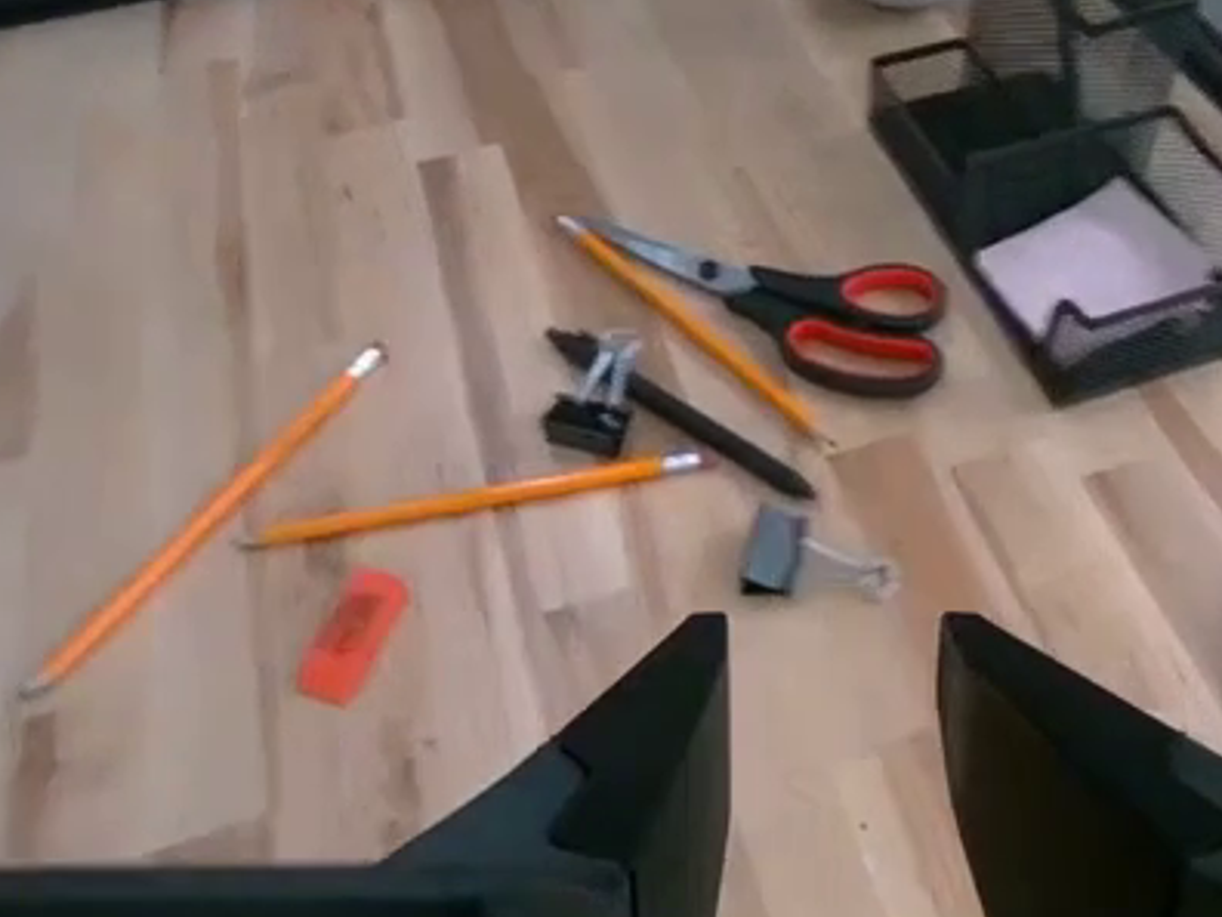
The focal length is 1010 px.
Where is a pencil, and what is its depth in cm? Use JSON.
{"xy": [334, 396], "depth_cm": 42.1}
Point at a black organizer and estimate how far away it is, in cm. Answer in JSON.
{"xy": [1066, 32], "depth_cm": 42.0}
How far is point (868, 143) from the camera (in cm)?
50.8
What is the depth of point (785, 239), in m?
0.470
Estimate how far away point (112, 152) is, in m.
0.527
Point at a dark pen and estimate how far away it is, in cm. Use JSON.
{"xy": [661, 402], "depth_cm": 41.0}
